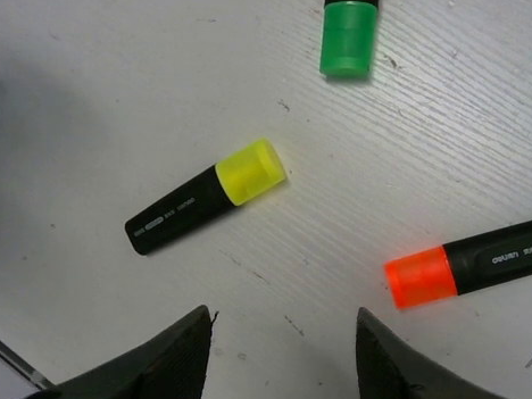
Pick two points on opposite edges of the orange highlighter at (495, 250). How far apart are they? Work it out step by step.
True size ≈ 2.5 cm
Opposite edges: (490, 232), (504, 282)
Apparent size = sqrt((504 - 490)^2 + (282 - 232)^2) = 52 px
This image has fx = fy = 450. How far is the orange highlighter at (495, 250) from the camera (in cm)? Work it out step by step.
Distance = focal length * true size / apparent size = 450 * 2.5 / 52 = 21.6 cm
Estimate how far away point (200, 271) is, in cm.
27.4
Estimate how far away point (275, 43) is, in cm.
24.5
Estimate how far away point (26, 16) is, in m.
0.282
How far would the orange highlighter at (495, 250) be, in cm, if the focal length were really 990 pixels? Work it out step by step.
Distance = focal length * true size / apparent size = 990 * 2.5 / 52 = 47.6 cm
